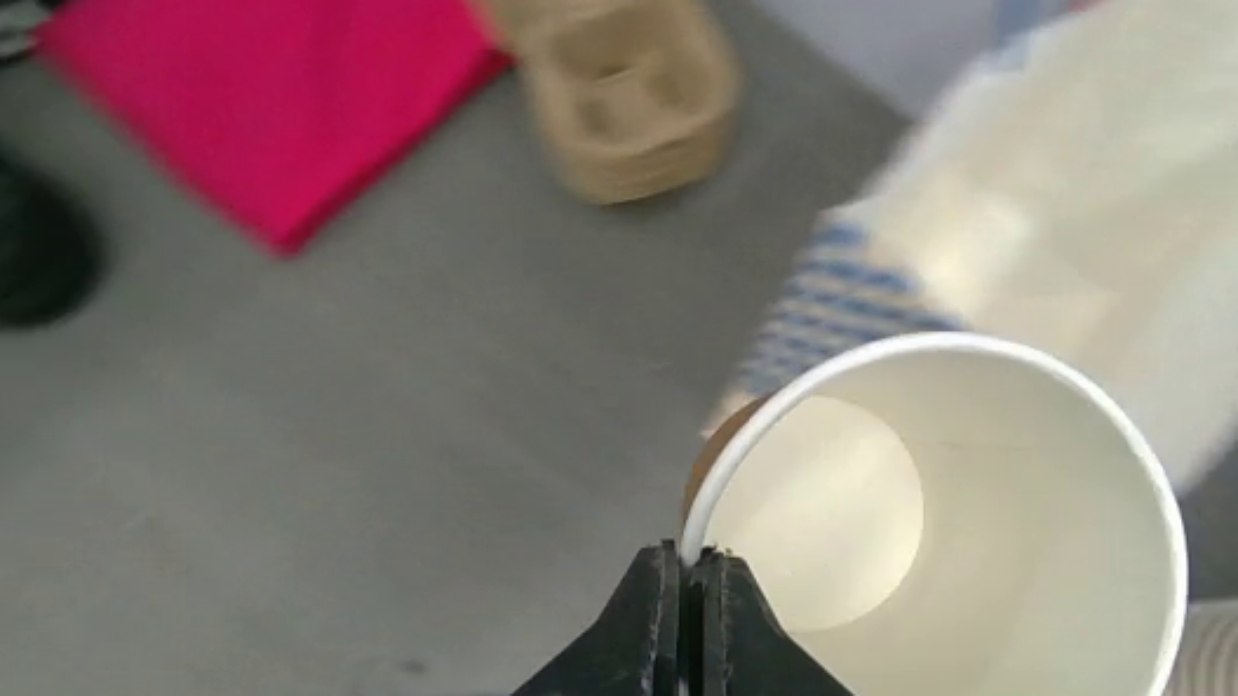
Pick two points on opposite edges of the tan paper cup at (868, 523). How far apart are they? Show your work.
True size: about 8.0 cm
Edge pixels: (687, 521), (1182, 529)
Apparent size = sqrt((1182 - 687)^2 + (529 - 521)^2) = 495 px
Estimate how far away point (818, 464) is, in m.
0.198
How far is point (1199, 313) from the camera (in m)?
0.350
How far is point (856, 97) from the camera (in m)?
0.666
